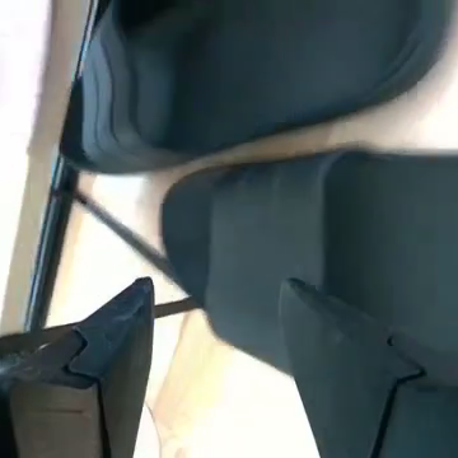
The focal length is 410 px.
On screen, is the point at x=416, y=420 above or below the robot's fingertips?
Below
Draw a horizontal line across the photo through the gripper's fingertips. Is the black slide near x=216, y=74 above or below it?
Above
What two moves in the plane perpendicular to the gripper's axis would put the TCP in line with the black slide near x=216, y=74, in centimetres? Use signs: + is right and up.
1.3, 6.1
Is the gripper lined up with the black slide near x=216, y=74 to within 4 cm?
No
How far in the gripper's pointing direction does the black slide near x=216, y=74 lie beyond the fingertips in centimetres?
16.0
